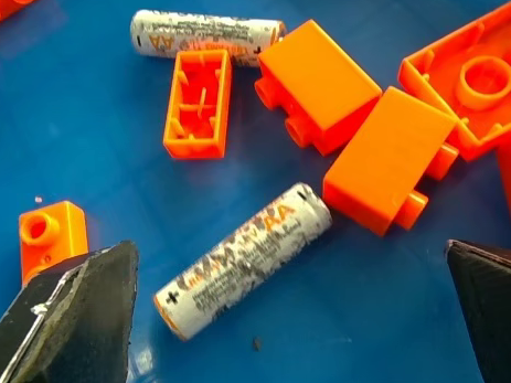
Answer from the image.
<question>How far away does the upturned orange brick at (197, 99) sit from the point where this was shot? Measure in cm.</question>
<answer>12.7</answer>
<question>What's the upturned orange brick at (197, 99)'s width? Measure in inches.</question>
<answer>0.7</answer>
